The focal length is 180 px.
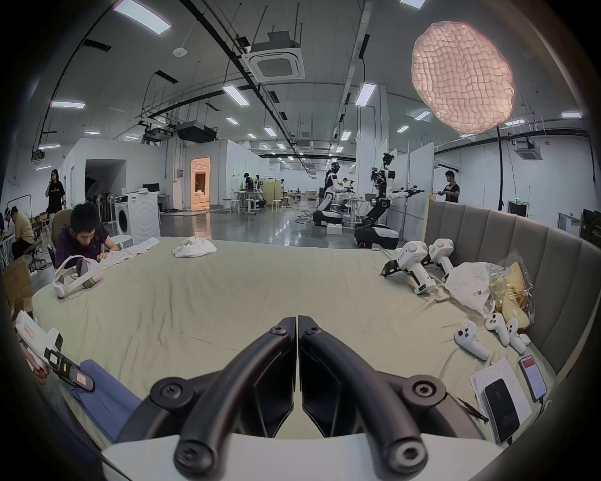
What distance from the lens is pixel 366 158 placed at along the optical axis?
526.1cm

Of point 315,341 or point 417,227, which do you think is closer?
point 315,341

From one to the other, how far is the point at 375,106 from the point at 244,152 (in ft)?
18.09

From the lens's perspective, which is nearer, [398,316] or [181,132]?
[398,316]

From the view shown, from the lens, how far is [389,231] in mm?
2513

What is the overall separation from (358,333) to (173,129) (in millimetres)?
8143

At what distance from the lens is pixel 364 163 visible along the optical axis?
531.0cm

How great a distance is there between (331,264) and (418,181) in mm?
2763

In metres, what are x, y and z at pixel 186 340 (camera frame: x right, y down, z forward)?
(-0.265, 0.230, 0.314)

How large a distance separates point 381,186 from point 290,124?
6.35 meters

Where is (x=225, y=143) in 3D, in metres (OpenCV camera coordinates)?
(-3.003, -3.861, 6.001)

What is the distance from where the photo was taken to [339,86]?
4.51 metres

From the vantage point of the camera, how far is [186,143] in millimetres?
5986

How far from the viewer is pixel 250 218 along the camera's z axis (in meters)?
4.99

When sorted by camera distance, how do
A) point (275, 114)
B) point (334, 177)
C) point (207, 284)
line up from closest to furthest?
point (207, 284) → point (334, 177) → point (275, 114)

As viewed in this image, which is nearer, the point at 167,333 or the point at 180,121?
the point at 167,333

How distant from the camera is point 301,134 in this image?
7.13 m

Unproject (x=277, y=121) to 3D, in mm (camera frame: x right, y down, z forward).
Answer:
(-903, -4555, 5806)

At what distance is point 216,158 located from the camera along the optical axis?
619.2cm

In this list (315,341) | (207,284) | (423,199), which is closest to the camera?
(315,341)

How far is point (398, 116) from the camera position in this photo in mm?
5007

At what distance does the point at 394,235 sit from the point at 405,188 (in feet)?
4.12

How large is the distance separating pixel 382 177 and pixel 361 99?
113.95 inches
